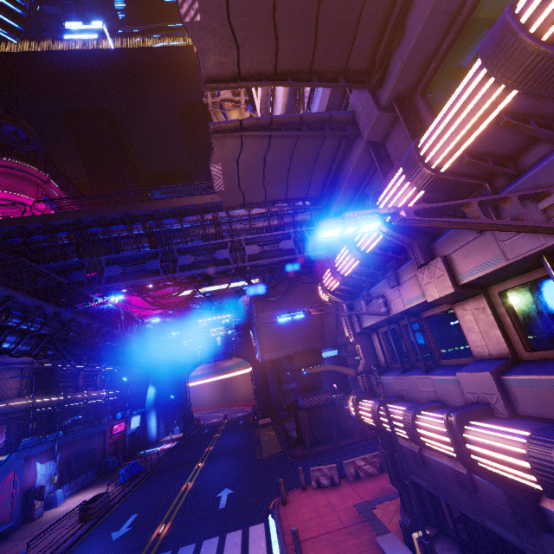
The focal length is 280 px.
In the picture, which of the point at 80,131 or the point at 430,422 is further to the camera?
the point at 80,131

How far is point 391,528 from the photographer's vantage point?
1022 cm

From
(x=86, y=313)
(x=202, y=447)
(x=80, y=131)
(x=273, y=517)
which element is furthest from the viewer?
(x=80, y=131)

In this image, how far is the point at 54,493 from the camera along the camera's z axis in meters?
21.6

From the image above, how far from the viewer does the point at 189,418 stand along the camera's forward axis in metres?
46.3

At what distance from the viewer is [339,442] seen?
21.9 m

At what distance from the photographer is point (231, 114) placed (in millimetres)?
20141

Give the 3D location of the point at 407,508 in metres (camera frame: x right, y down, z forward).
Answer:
(4.08, 7.25, 8.67)

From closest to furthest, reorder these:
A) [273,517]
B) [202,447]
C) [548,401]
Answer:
[548,401] → [273,517] → [202,447]

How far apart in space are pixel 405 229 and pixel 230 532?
1522cm

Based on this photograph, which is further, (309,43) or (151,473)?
(151,473)

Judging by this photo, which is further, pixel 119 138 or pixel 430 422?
pixel 119 138

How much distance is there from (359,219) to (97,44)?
308 feet

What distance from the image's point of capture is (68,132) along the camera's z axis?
6450 centimetres

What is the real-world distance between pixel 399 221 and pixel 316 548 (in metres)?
12.5

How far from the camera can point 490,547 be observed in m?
5.94

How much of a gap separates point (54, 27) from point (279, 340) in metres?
97.7

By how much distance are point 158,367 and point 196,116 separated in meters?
56.9

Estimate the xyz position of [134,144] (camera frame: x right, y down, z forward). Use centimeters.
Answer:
(-3669, -3401, 7138)

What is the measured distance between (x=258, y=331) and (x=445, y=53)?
20749mm

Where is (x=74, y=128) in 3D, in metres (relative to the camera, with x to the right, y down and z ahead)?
(-44.92, -32.99, 61.56)

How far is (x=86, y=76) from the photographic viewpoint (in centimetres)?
5781

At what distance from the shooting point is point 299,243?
2195 cm
